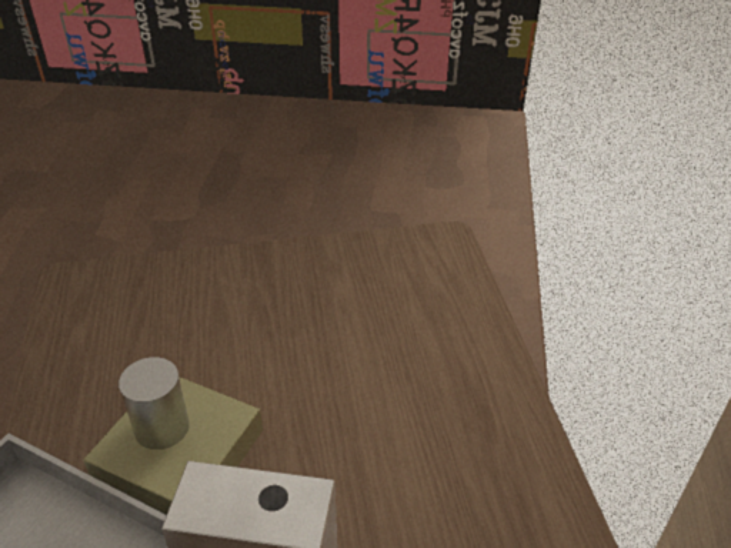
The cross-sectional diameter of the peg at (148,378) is 29 millimeters.
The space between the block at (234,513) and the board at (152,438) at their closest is 12 millimeters.
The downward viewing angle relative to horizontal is 41°.
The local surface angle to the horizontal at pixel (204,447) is 0°.
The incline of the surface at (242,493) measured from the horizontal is 0°.
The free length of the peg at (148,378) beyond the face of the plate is 39 millimeters.
